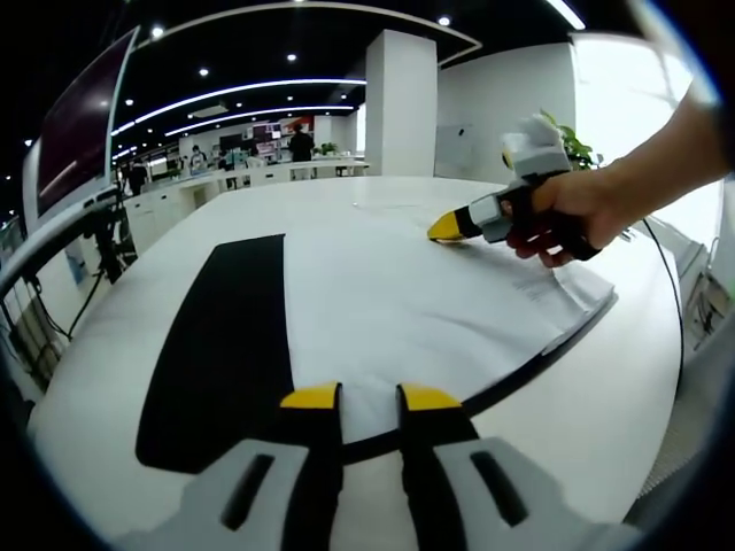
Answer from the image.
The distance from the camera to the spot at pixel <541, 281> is 0.20 meters.
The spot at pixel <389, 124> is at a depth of 2.38 meters.
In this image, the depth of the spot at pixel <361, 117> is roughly 5.44 meters.
